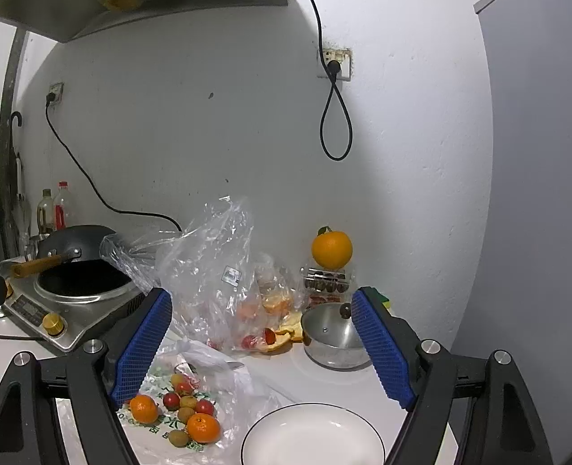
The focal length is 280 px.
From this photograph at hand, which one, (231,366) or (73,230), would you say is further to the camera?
(73,230)

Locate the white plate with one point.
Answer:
(313,453)

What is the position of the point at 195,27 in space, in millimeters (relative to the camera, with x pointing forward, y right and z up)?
(624, -256, 606)

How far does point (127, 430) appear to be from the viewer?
265 mm

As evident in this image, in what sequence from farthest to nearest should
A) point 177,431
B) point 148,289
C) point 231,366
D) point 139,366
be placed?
point 148,289
point 231,366
point 177,431
point 139,366

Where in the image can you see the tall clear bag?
(216, 276)

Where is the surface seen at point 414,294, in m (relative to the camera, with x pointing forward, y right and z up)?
(0.769, 0.395, -0.193)

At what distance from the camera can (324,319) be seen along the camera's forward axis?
540 millimetres

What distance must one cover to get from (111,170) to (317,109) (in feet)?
2.145

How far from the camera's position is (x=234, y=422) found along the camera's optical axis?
1.054 ft

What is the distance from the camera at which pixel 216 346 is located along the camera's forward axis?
0.467 meters

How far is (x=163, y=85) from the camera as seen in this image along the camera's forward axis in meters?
0.671

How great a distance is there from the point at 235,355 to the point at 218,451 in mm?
216

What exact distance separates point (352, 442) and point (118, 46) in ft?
3.819

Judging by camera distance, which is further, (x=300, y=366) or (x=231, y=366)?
(x=300, y=366)

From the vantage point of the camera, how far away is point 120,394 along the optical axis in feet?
0.195

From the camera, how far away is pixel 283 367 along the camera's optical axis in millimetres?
467

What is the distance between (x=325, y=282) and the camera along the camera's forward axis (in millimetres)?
653

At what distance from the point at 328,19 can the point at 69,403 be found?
1024 mm
